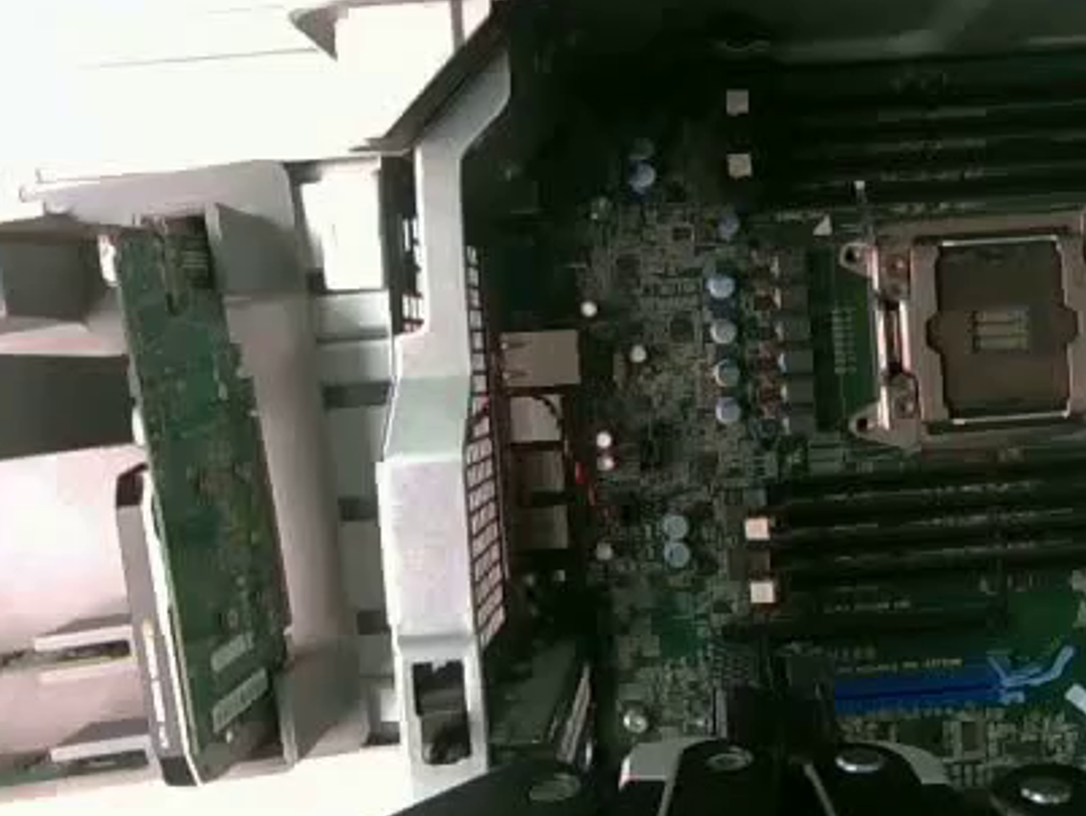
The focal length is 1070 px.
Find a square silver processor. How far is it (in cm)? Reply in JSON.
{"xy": [1003, 339], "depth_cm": 35.2}
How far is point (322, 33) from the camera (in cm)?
21.9
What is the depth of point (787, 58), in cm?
35.1
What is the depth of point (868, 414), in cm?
35.4
